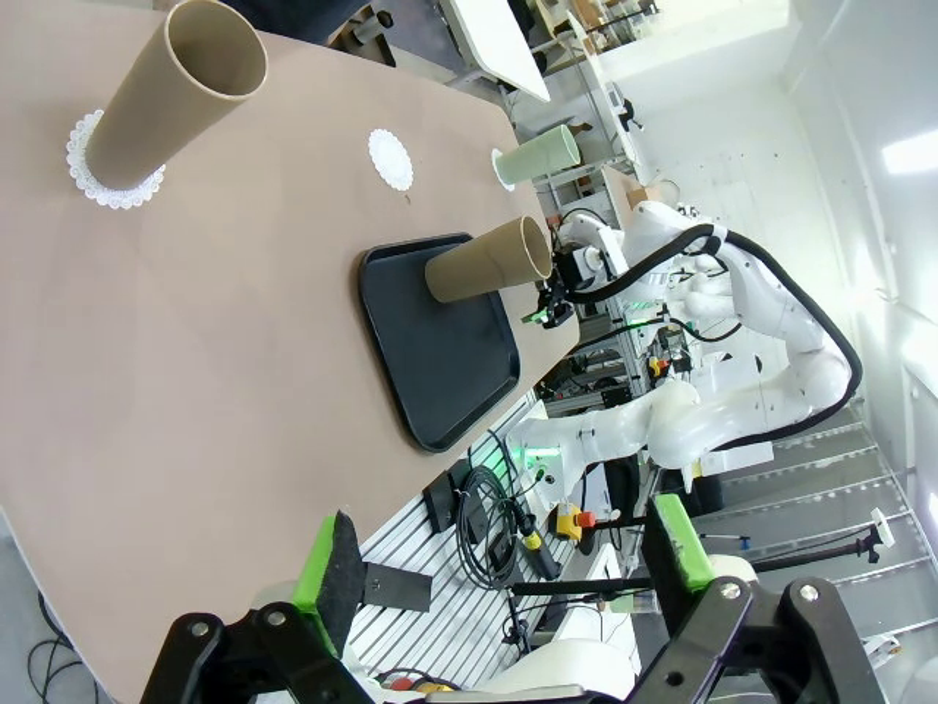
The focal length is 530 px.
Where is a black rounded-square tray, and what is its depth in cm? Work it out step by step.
Pixel: (450, 360)
Edge pixels: (409, 242), (473, 422)
Size in pixels = √((473 − 409)² + (422 − 242)²) = 191 px
True size ≈ 26.3 cm
Distance = focal length × true size ÷ size in pixels = 530 × 26.3 ÷ 191 = 73.0 cm
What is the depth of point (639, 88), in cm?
377.1
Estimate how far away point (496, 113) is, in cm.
113.4
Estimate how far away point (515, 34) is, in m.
1.526
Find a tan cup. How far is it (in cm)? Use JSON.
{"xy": [200, 40], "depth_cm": 30.2}
